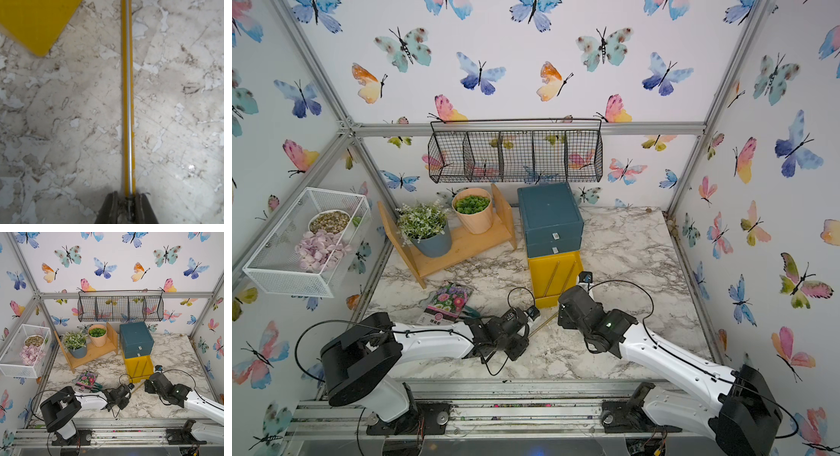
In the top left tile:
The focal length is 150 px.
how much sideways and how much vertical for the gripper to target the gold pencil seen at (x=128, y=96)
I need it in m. right by 0.002 m, up by 0.053 m
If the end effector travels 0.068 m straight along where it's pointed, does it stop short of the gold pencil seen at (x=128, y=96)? no
